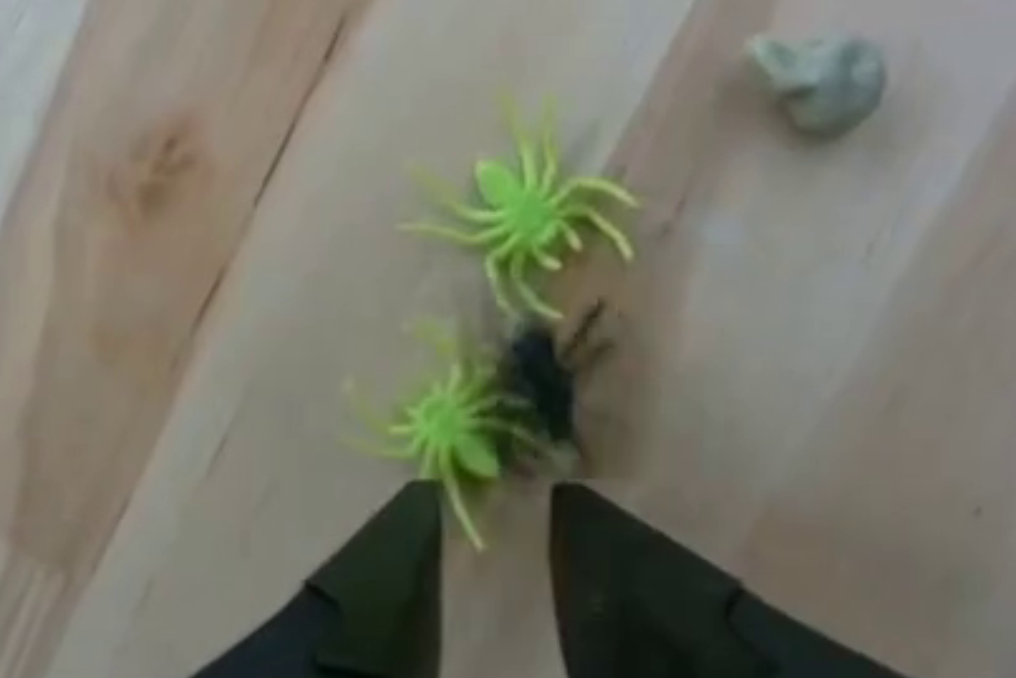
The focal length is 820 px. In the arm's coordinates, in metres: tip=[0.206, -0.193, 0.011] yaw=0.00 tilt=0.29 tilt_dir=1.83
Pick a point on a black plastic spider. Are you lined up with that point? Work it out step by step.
Black plastic spider: at (548, 386)
Where the gripper would land: (497, 489)
Gap right in the picture ≈ 0.008 m
Gap up in the picture ≈ 0.016 m
Picture right, in the arm's axes = (cos(yaw), sin(yaw)) = (cos(0.00), sin(0.00)) = (1.000, 0.000)
Picture up, in the arm's axes = (-sin(yaw), cos(yaw)) = (0.000, 1.000)
Move = gap right × picture right + gap up × picture up = 0.008 × (1.000, 0.000) + 0.016 × (0.000, 1.000) = (0.008, 0.016) m
Goal = tip + move = (0.206, -0.193) + (0.008, 0.016) = (0.214, -0.177) m
Length of the move = √(0.008² + 0.016²) = 0.018 m
Lined up (within 0.02 m)? 0.018 < 0.02, so yes
